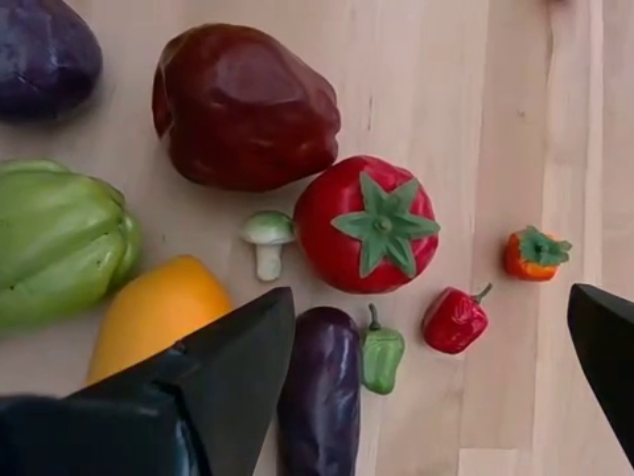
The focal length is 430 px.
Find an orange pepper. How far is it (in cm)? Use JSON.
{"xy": [534, 253], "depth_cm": 24.9}
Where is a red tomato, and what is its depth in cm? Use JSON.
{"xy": [366, 229], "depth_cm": 18.7}
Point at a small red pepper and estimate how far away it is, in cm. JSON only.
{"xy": [455, 324], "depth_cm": 23.1}
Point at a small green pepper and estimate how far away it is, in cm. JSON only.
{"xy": [383, 345], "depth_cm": 21.9}
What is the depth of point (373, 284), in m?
0.196
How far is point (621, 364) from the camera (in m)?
0.084
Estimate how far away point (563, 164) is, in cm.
29.3
